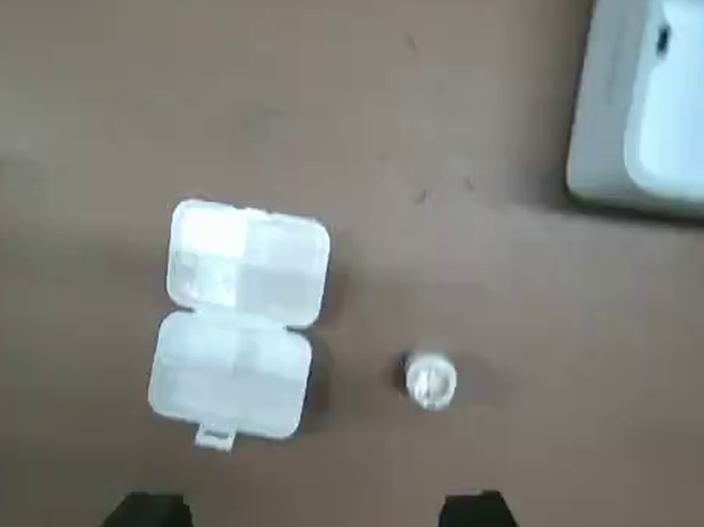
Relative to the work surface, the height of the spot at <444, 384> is 4 centimetres.
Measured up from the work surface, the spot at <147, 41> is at 0 centimetres.
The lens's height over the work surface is 43 centimetres.
